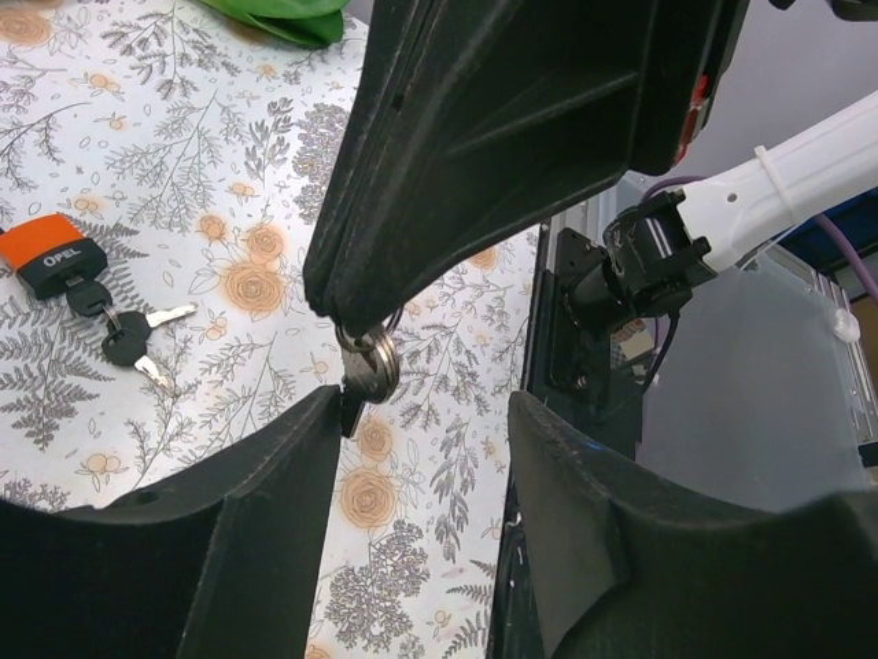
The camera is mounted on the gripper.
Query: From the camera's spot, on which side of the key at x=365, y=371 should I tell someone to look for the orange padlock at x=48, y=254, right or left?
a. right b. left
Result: b
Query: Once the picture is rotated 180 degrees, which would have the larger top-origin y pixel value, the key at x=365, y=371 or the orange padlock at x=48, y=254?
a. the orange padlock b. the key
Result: a
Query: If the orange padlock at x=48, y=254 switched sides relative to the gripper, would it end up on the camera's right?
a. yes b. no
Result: a
